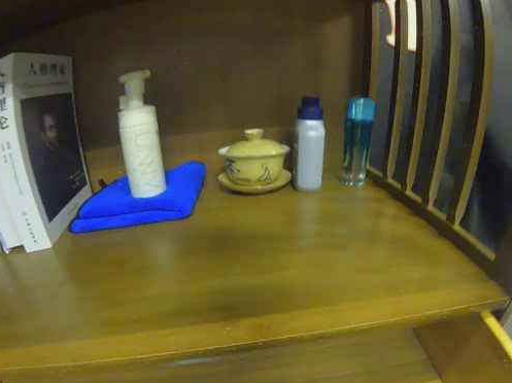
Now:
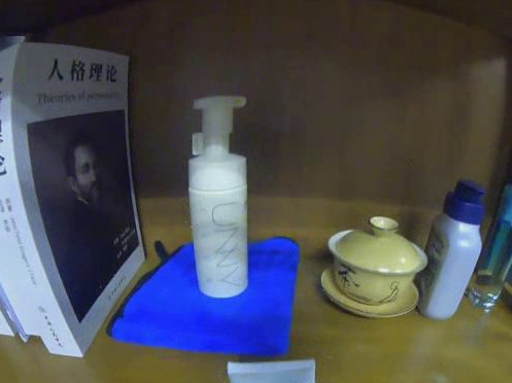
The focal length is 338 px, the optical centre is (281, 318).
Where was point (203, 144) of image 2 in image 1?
[126, 102]
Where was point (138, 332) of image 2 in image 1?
[89, 223]
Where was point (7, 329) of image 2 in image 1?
out of view
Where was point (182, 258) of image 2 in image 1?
[118, 183]
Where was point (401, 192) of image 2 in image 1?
[277, 119]
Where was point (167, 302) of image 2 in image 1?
[109, 201]
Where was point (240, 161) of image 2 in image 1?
[151, 108]
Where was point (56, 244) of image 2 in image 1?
[36, 169]
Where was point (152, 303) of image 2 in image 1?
[99, 204]
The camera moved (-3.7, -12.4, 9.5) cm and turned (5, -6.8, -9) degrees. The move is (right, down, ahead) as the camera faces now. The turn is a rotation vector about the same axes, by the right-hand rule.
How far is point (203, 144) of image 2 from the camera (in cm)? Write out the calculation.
Match in image 1: (126, 102)
Lens distortion: too large to triangulate
Depth by eye ≈ 19.5 cm
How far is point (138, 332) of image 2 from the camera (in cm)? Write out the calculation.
Match in image 1: (89, 223)
Lens distortion: too large to triangulate
Depth by eye ≈ 23.4 cm
